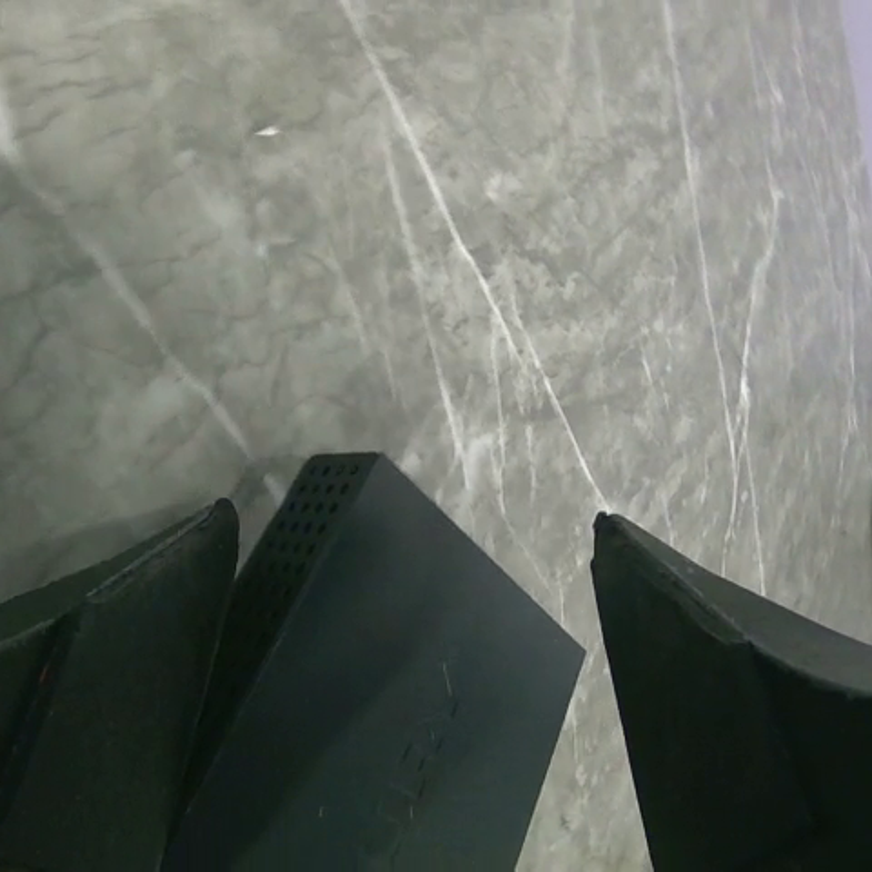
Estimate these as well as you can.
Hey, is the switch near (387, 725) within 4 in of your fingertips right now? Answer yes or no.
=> yes
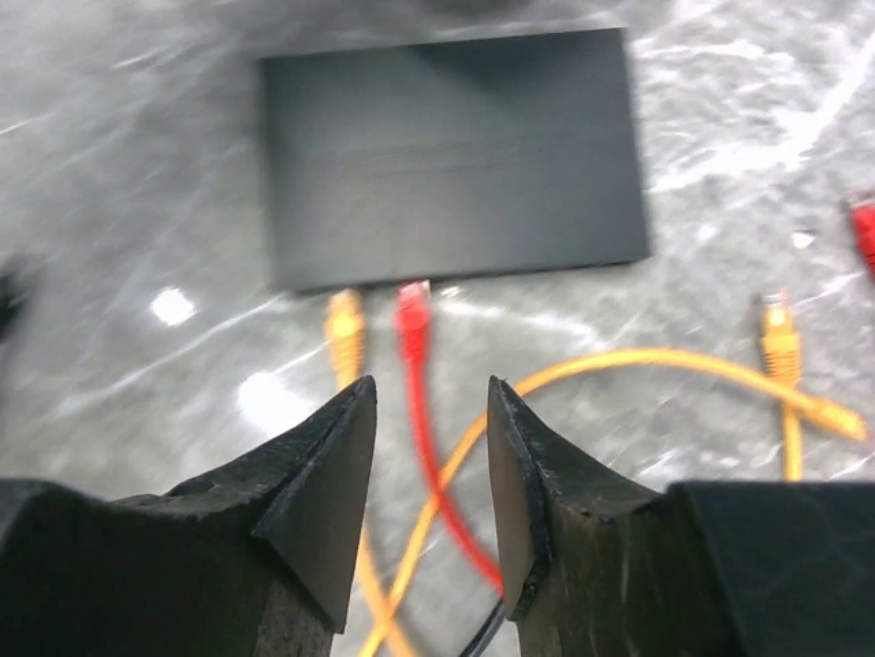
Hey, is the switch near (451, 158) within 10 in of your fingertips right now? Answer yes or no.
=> yes
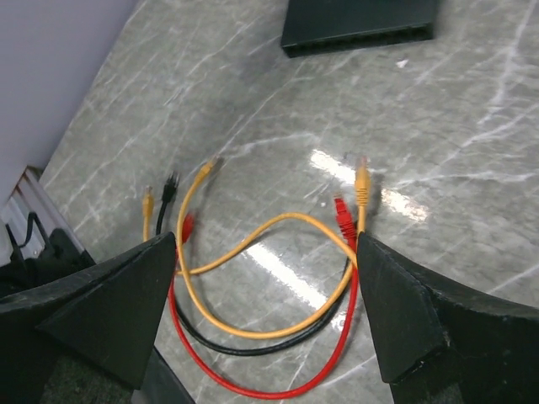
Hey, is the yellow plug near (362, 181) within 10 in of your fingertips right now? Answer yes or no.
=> yes
